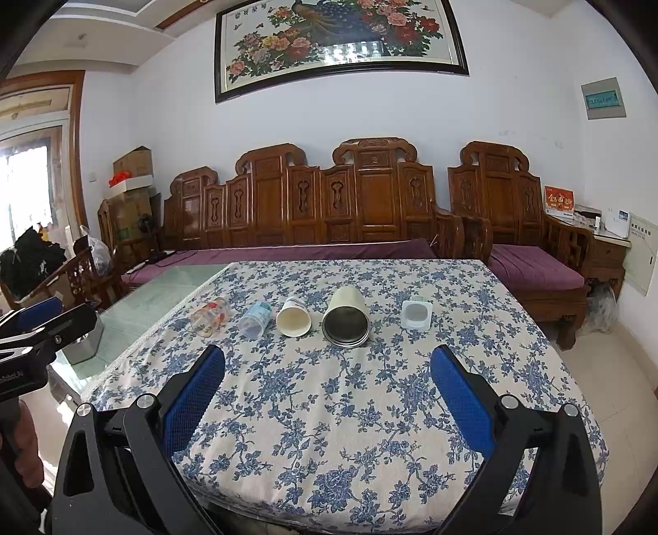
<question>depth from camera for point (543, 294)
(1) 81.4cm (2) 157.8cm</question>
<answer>1</answer>
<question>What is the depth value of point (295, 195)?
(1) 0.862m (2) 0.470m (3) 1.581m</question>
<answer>3</answer>
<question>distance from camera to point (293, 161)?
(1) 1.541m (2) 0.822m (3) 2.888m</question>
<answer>1</answer>
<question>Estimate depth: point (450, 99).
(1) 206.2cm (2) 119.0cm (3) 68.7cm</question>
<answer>2</answer>
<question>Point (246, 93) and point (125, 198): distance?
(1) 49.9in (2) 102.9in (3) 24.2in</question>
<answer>1</answer>
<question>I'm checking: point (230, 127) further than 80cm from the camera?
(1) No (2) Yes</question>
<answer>2</answer>
